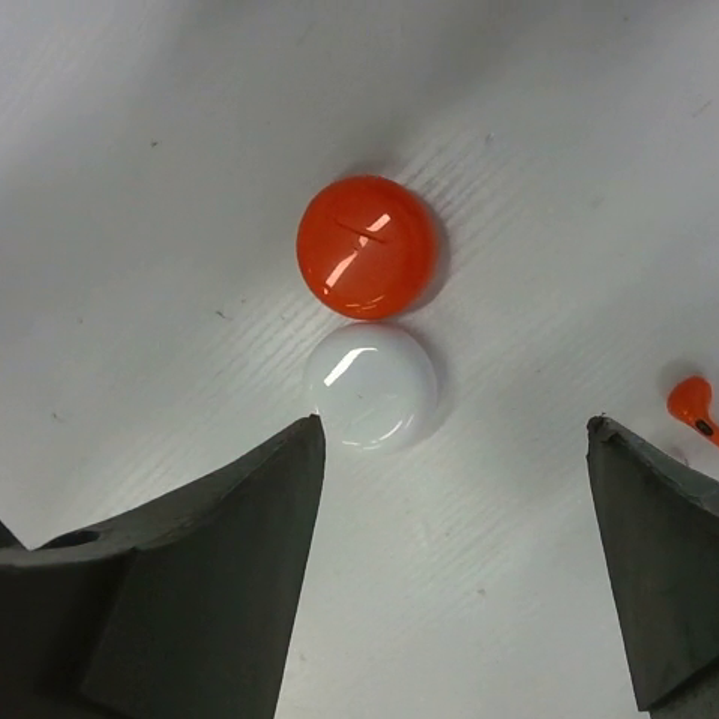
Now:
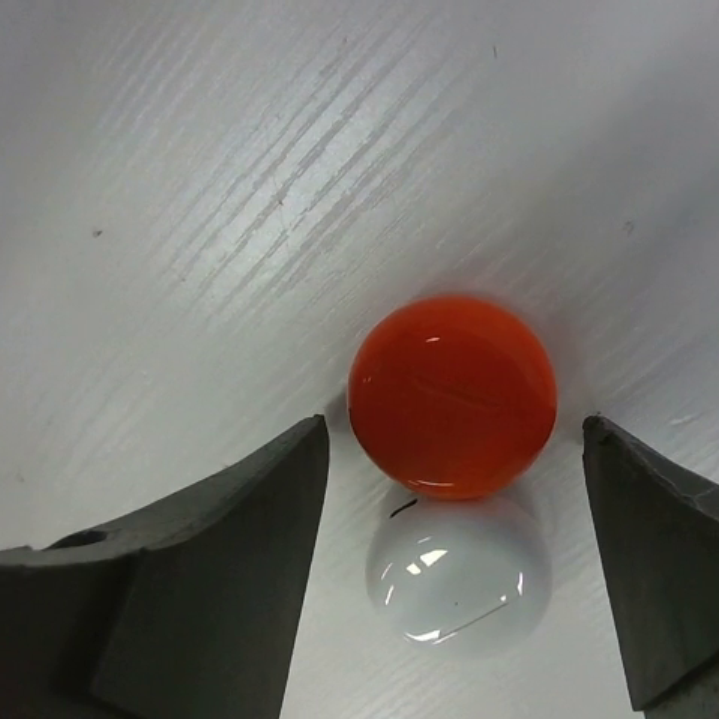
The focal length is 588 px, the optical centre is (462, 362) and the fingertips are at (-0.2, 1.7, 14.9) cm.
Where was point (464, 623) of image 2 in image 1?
[365, 415]
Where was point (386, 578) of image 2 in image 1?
[314, 372]
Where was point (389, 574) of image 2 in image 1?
[316, 369]
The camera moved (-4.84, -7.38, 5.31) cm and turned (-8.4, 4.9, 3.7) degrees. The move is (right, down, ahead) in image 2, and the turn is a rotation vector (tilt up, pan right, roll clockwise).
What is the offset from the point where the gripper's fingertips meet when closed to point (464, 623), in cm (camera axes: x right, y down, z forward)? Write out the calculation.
Same point in image 1: (365, 415)
Lens distortion: small
Corrected for the turn = (365, 415) rotated by (8.4, -4.9, -3.7) degrees = (314, 337)
Shift in y = 337 − 623 = -286 px
Pixels from centre = 337 − 362 = -25 px
Depth = (focal length × move down − pixels from centre × move ahead) / shift = (588 × (-7.38) − (-25) × 5.31) / (-286) = (-4339.44 − (-132.75)) / (-286) = -4206.69 / (-286) = 14.7 cm
Right of the camera = (x − centre x) × depth / focal length = (464 − 462) × 14.7 / 588 = 0.0 cm
Down from the camera = (y − centre y) × depth / focal length = (623 − 362) × 14.7 / 588 = 6.5 cm
From the fingertips = (right, down, depth) − fingertips = (0.0, 6.5, 14.7) − (-0.2, 1.7, 14.9) = (0.2, 4.8, -0.2) cm
Between the fingers? no
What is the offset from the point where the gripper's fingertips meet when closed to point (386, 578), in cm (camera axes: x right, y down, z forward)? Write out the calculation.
Same point in image 1: (314, 372)
Lens distortion: small
Corrected for the turn = (314, 372) rotated by (8.4, -4.9, -3.7) degrees = (256, 296)
Shift in y = 296 − 578 = -282 px
Pixels from centre = 296 − 362 = -66 px
Depth = (focal length × move down − pixels from centre × move ahead) / shift = (588 × (-7.38) − (-66) × 5.31) / (-282) = (-4339.44 − (-350.46)) / (-282) = -3988.98 / (-282) = 14.1 cm
Right of the camera = (x − centre x) × depth / focal length = (386 − 462) × 14.1 / 588 = -1.8 cm
Down from the camera = (y − centre y) × depth / focal length = (578 − 362) × 14.1 / 588 = 5.2 cm
From the fingertips = (right, down, depth) − fingertips = (-1.8, 5.2, 14.1) − (-0.2, 1.7, 14.9) = (-1.6, 3.5, -0.8) cm
Between the fingers? maybe
